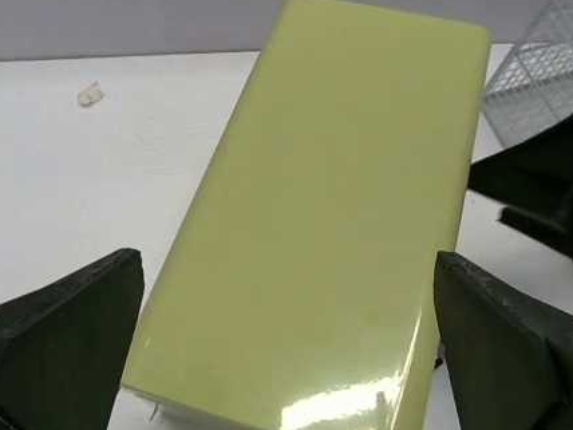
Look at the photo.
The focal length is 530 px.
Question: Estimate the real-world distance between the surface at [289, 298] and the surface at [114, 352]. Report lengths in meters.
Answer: That's roughly 0.151 meters.

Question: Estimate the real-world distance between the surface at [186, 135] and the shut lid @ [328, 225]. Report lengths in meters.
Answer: That's roughly 0.294 meters.

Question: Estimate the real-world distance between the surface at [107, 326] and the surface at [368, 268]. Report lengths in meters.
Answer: That's roughly 0.183 meters.

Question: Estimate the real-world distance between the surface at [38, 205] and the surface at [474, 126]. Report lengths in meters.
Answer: That's roughly 0.392 meters.

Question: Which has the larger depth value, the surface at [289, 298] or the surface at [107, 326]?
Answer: The surface at [289, 298] is further away.

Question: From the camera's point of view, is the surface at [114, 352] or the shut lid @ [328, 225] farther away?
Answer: The shut lid @ [328, 225], I'd say.

